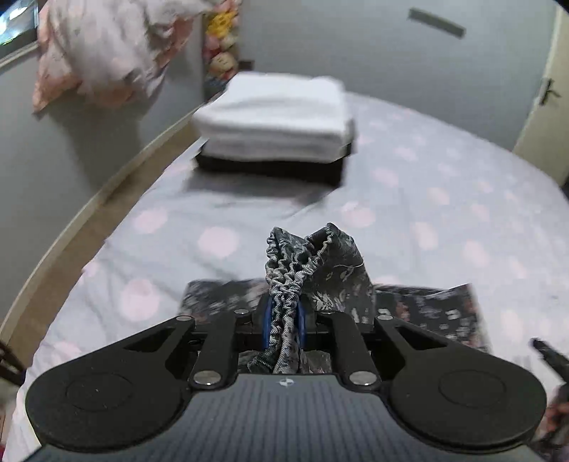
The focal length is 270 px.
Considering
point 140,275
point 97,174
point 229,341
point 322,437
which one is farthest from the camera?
point 97,174

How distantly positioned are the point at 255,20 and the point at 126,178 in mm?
1403

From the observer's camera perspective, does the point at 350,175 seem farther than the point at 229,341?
Yes

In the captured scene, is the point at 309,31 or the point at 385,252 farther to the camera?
the point at 309,31

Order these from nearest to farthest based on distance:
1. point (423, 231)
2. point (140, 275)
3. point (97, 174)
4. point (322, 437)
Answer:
point (322, 437)
point (140, 275)
point (423, 231)
point (97, 174)

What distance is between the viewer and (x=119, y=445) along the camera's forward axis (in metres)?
0.035

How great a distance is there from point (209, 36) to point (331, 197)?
1664mm

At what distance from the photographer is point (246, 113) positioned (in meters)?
0.439

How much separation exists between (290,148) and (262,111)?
3.39 inches

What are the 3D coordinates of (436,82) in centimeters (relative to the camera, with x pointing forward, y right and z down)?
(142.2, 105.4, -114.8)

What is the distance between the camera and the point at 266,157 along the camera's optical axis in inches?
19.01

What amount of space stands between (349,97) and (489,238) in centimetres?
91.2

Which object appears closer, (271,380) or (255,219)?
(271,380)

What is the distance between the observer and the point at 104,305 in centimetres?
36.2

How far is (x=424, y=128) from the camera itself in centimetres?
100.3

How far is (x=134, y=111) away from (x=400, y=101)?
1.748 m

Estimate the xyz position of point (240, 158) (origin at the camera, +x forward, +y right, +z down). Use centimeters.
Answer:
(48.6, -8.8, -16.3)

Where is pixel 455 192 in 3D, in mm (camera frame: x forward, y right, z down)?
(690, 511, -161)

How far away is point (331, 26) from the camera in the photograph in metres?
1.354

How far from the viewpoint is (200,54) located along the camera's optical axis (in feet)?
5.061

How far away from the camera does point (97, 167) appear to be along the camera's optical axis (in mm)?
1104

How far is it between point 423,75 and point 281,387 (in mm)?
2064

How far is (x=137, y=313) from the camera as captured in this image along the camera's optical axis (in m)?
0.365
